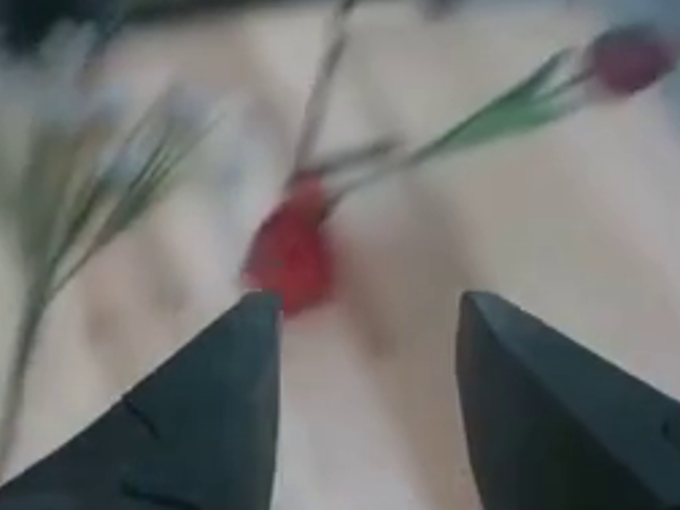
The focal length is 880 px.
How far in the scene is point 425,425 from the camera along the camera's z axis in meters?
0.606

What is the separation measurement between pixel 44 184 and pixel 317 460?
0.950 ft

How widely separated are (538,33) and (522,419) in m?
0.583

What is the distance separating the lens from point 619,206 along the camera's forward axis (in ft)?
1.795

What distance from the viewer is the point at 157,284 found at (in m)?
0.628

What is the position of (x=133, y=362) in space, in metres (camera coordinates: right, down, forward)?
(-0.140, 0.072, 0.593)

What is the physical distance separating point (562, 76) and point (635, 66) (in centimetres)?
3.5

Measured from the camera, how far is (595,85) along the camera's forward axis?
0.446 m

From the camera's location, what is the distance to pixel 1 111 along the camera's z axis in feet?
2.259

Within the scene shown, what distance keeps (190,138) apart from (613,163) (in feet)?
1.079

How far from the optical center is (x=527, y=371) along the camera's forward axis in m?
0.085

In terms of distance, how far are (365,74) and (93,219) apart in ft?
0.766

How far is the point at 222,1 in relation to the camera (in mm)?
800

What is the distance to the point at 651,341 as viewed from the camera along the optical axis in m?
0.496

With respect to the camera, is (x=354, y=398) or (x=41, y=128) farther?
(x=41, y=128)

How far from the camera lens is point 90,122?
698 mm

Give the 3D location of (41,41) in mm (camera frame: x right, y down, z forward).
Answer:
(-255, -182, 721)

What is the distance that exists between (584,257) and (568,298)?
3.2 cm

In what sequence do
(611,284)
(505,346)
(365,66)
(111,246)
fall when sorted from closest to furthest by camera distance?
(505,346) < (611,284) < (365,66) < (111,246)

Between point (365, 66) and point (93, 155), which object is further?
point (93, 155)

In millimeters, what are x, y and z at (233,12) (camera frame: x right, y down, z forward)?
(-100, -227, 800)

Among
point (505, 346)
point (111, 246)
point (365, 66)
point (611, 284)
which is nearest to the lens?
point (505, 346)
